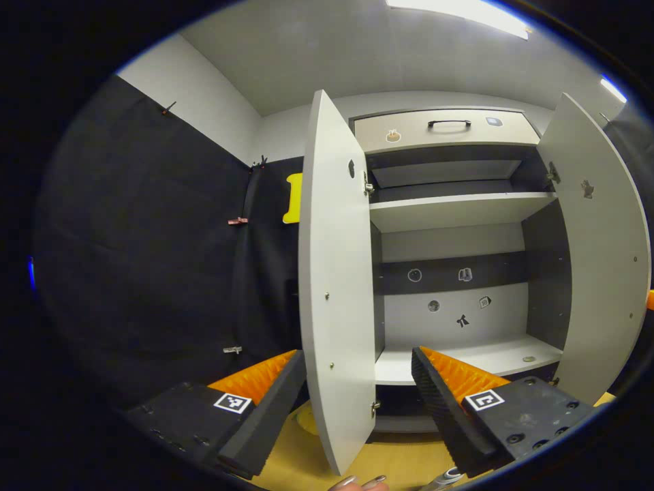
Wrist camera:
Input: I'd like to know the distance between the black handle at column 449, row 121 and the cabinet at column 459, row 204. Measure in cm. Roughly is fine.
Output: ~26 cm.
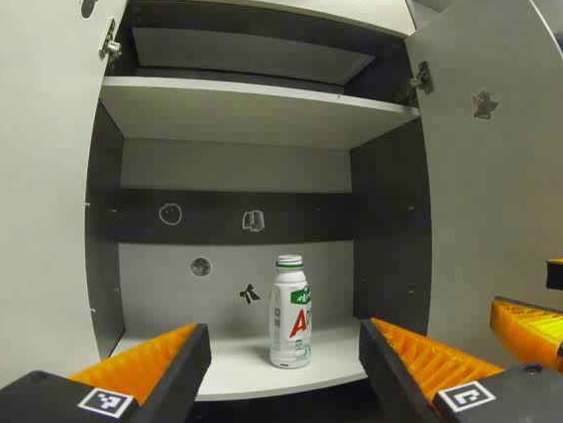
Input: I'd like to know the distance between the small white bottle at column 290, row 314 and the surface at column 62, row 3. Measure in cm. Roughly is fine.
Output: ~49 cm.
